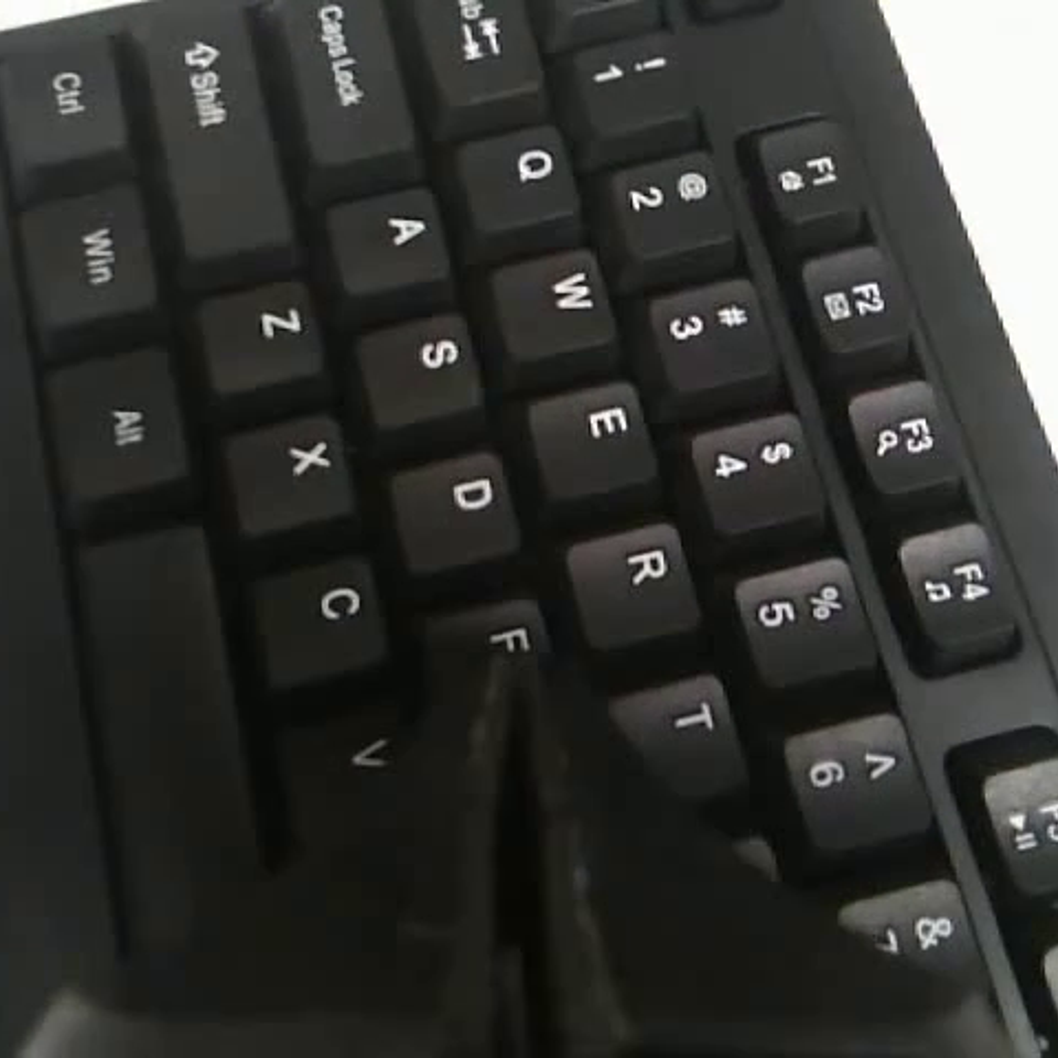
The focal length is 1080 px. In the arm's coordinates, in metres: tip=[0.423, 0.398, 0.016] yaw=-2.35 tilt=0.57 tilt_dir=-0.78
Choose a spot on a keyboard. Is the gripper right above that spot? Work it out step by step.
Keyboard: pixel (366, 340)
Going straight down, the gripper lands at: (513, 786)
Gap right in the picture ≈ -0.019 m
Gap up in the picture ≈ 0.055 m
Picture right, in the arm's axes = (cos(yaw), sin(yaw)) = (cos(-2.35), sin(-2.35)) = (-0.703, -0.711)
Picture up, in the arm's axes = (-sin(yaw), cos(yaw)) = (0.711, -0.703)
Move = gap right · picture right + gap up · picture up = -0.019 · (-0.703, -0.711) + 0.055 · (0.711, -0.703) = (0.052, -0.025) m
Goal = tip + move = (0.423, 0.398) + (0.052, -0.025) = (0.475, 0.373) m
Length of the move = √(0.052² + (-0.025)²) = 0.058 m
Lined up (within 0.02 m)? 0.058 ≥ 0.02, so no
